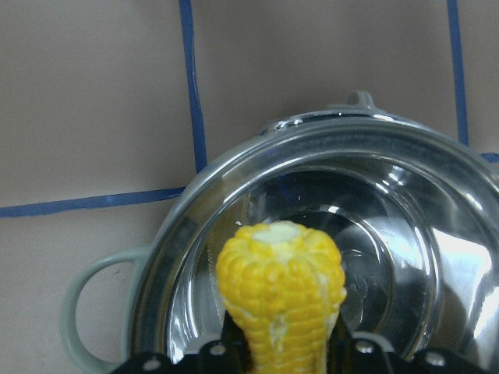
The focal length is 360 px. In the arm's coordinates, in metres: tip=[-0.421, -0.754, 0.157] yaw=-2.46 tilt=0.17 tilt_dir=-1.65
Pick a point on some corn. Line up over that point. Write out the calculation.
Corn: at (281, 289)
Where the gripper would land: (279, 318)
Error right in the picture ≈ -0.005 m
Error up in the picture ≈ 0.022 m
Picture right, in the arm's axes = (cos(yaw), sin(yaw)) = (cos(-2.46), sin(-2.46)) = (-0.777, -0.630)
Picture up, in the arm's axes = (-sin(yaw), cos(yaw)) = (0.630, -0.777)
Move = error right × picture right + error up × picture up = -0.005 × (-0.777, -0.630) + 0.022 × (0.630, -0.777) = (0.018, -0.014) m
New position = tip + move = (-0.421, -0.754) + (0.018, -0.014) = (-0.403, -0.768) m
Length of the move = √(0.018² + (-0.014)²) = 0.023 m
Lined up already (within 0.02 m)? 0.023 ≥ 0.02, so no
